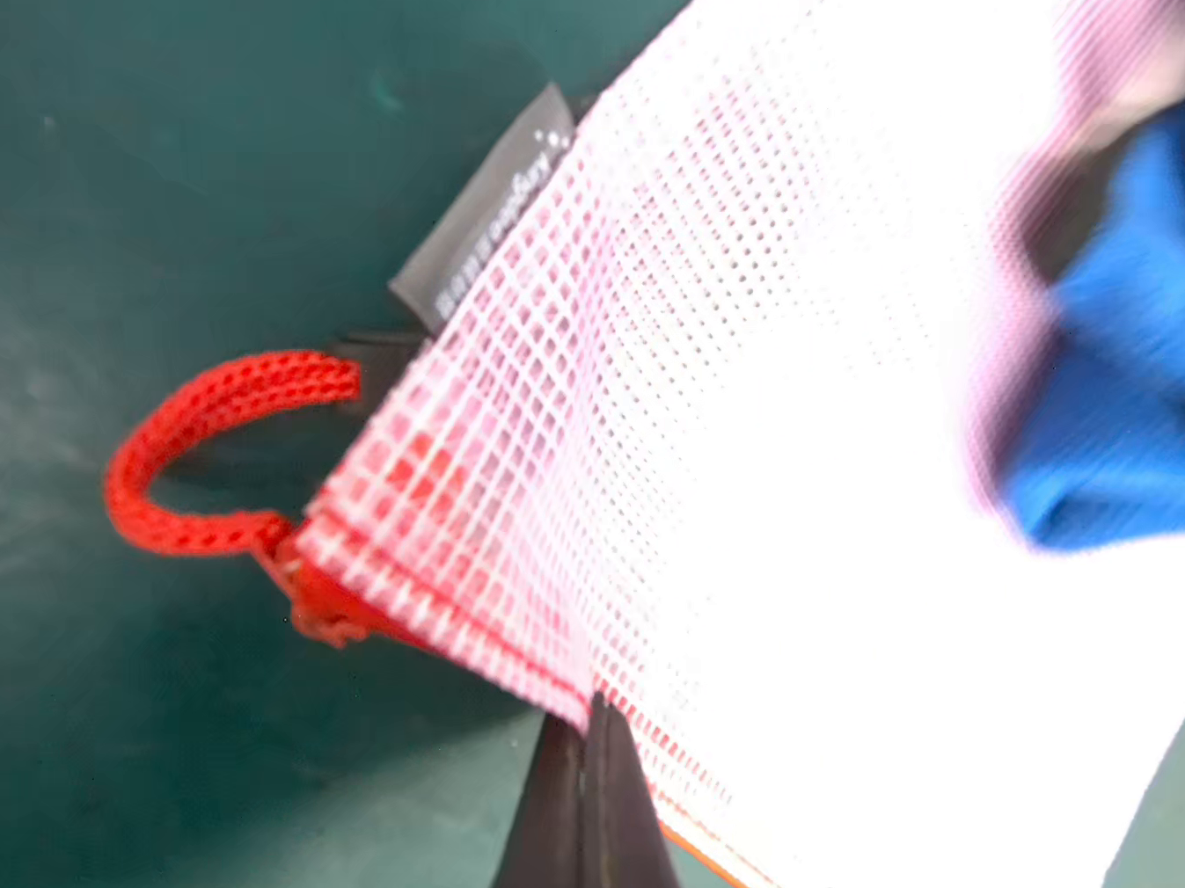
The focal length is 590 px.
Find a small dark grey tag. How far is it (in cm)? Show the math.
Pixel: (428, 270)
Endpoints: (412, 311), (566, 106)
Apparent size = √((566 - 412)² + (311 - 106)²) = 256 px
Actual size ≈ 3.5 cm
Depth = focal length · actual size / apparent size = 590 · 3.5 / 256 = 8.1 cm
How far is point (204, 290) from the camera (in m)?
0.069
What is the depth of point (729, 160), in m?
0.098
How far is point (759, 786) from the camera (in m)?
0.121
